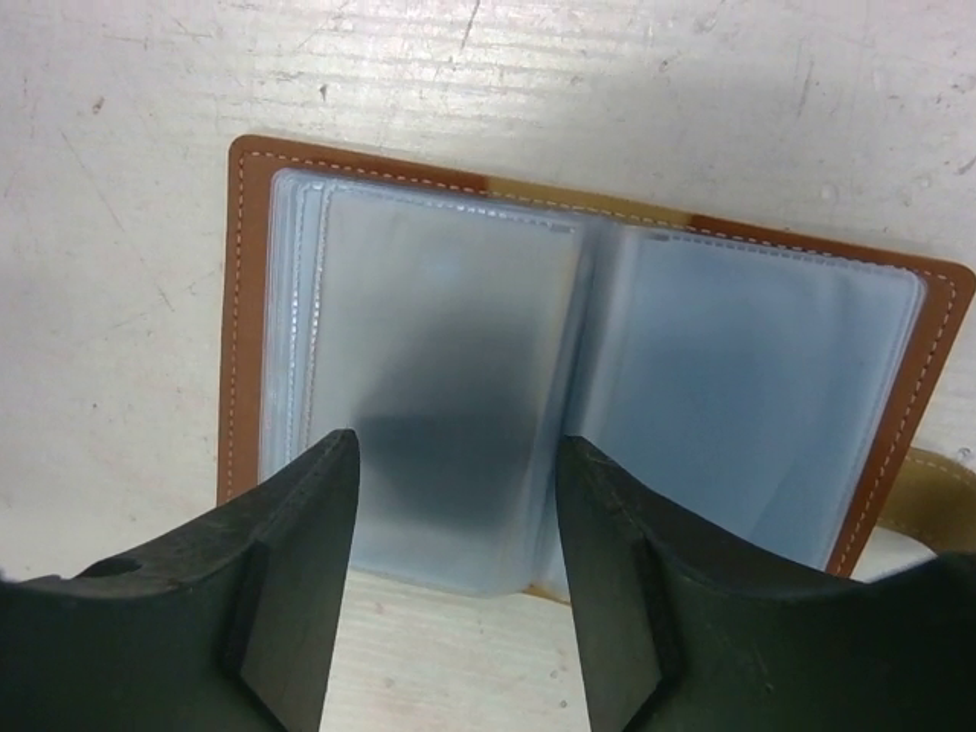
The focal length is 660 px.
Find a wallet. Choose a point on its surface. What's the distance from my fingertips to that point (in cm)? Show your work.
Where the fingertips would meet: pixel (454, 446), depth ≈ 14.9 cm
Wallet: pixel (470, 313), depth ≈ 14.5 cm
Forward = object depth - fingertip depth = 14.5 - 14.9 = -0.4 cm
Right of the fingertips ≈ 0.4 cm
Down from the fingertips ≈ -2.9 cm
Distance = √(forward² + right² + down²) = √((-0.4)² + 0.4² + (-2.9)²) = 3.0 cm
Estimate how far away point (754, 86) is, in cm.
13.2
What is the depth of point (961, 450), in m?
0.150
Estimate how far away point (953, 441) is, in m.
0.150
